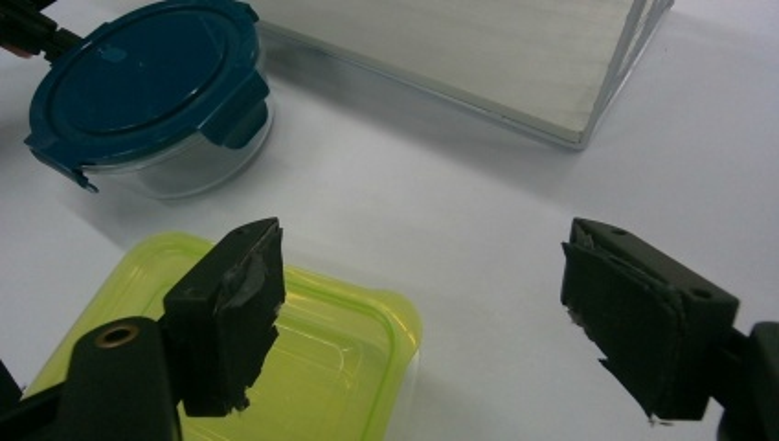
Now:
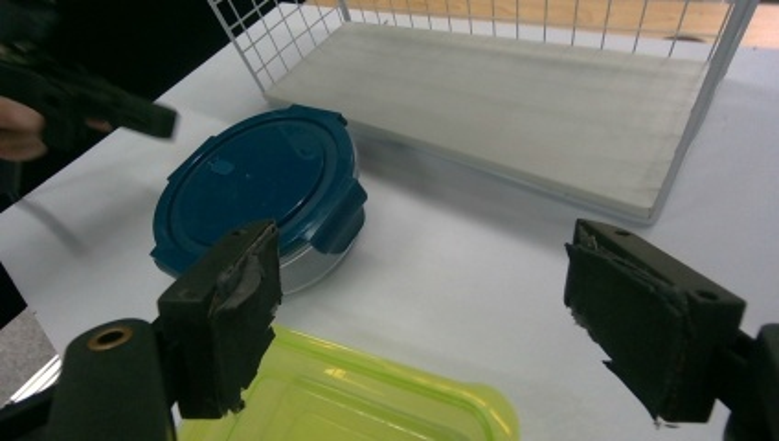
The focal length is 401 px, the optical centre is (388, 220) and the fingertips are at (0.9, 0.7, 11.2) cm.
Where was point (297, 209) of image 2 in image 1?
[191, 98]
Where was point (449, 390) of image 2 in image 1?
[356, 297]
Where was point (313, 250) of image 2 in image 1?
[205, 142]
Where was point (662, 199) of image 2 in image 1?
[592, 123]
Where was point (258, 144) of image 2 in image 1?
[155, 32]
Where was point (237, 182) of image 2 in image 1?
[129, 70]
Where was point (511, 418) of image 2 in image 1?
[416, 324]
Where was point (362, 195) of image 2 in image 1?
[264, 89]
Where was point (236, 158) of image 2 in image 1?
[129, 46]
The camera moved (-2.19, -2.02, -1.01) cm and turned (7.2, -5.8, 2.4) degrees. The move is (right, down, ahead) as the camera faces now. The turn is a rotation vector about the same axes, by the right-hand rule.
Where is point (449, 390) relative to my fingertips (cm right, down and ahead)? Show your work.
In image 1: (356, 297)
Lens distortion: small
With the camera's turn undone = (356, 297) rotated by (-7.2, 5.8, -2.4) degrees = (401, 351)
Shift in x = 401 - 449 = -48 px
Pixels from centre = 401 - 388 = 13 px
Depth = (focal length × move right - pixels from centre × move ahead) / shift = (401 × (-2.19) - 13 × (-1.01)) / (-48) = (-878.19 - (-13.13)) / (-48) = -865.06 / (-48) = 18.0 cm
Right of the camera = (x - centre x) × depth / focal length = (449 - 388) × 18.0 / 401 = 2.7 cm
Down from the camera = (y - centre y) × depth / focal length = (390 - 220) × 18.0 / 401 = 7.6 cm
Offset = (right, down, depth) - fingertips = (2.7, 7.6, 18.0) - (0.9, 0.7, 11.2) = (1.8, 6.9, 6.8) cm
Between the fingers? no
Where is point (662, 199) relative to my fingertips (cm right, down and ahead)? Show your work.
In image 1: (592, 123)
Lens distortion: small
With the camera's turn undone = (592, 123) rotated by (-7.2, 5.8, -2.4) degrees = (637, 161)
Shift in y = 161 - 199 = -38 px
Pixels from centre = 161 - 220 = -59 px
Depth = (focal length × move down - pixels from centre × move ahead) / shift = (401 × (-2.02) - (-59) × (-1.01)) / (-38) = (-810.02 - 59.59) / (-38) = -869.61 / (-38) = 22.9 cm
Right of the camera ≈ 15.8 cm
Down from the camera ≈ -1.2 cm
Offset = (right, down, depth) - fingertips = (15.8, -1.2, 22.9) - (0.9, 0.7, 11.2) = (14.9, -1.9, 11.7) cm
Between the fingers? no
